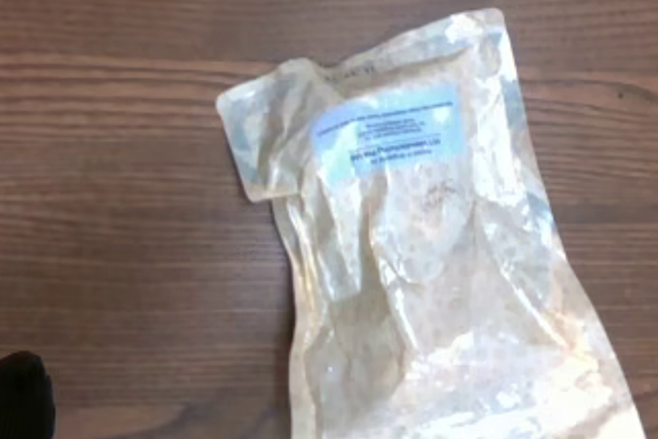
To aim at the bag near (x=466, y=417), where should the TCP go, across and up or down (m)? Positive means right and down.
[0.034, 0.164]
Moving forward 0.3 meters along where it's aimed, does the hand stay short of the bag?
nope
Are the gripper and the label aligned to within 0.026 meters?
nope
